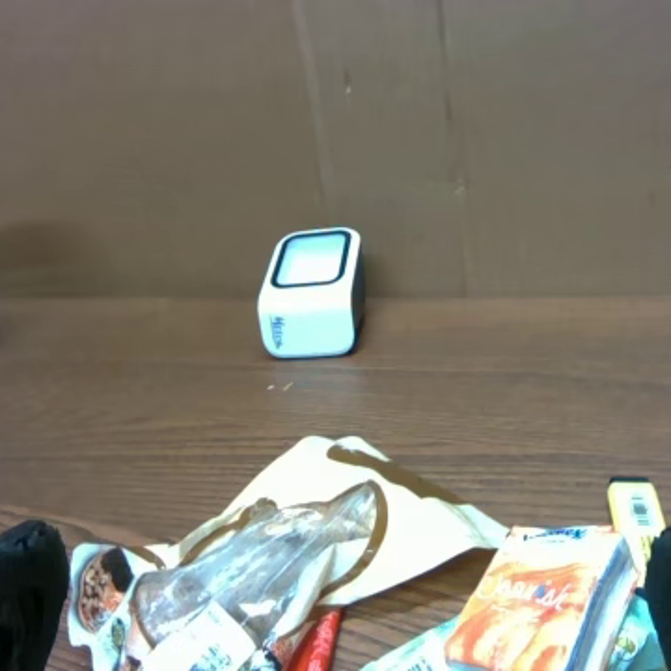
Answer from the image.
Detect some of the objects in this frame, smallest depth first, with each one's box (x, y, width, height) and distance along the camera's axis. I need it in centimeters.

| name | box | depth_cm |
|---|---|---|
| orange snack packet | [445, 527, 192, 144] | 23.1 |
| plastic food package | [69, 438, 438, 233] | 31.6 |
| white cube device | [257, 227, 106, 131] | 54.5 |

